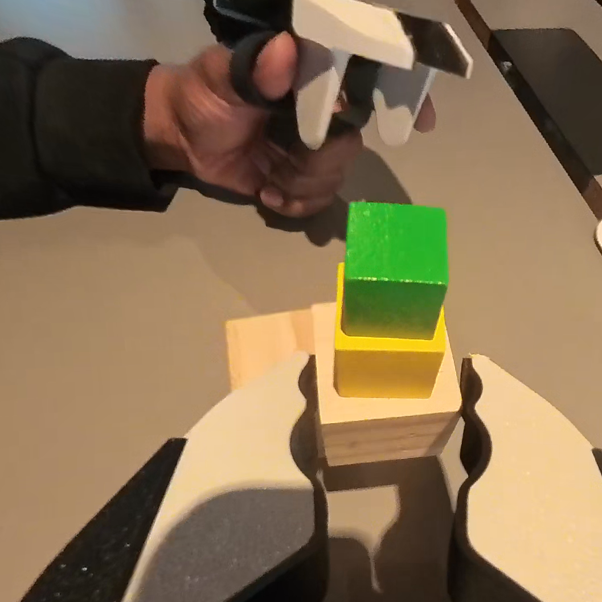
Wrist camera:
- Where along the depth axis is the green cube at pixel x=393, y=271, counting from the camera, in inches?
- 3.4 in
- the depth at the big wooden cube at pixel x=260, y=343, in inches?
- 8.0 in
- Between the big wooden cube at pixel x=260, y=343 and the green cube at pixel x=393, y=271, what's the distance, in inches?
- 4.9 in
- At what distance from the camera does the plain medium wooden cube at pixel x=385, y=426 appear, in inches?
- 4.7 in
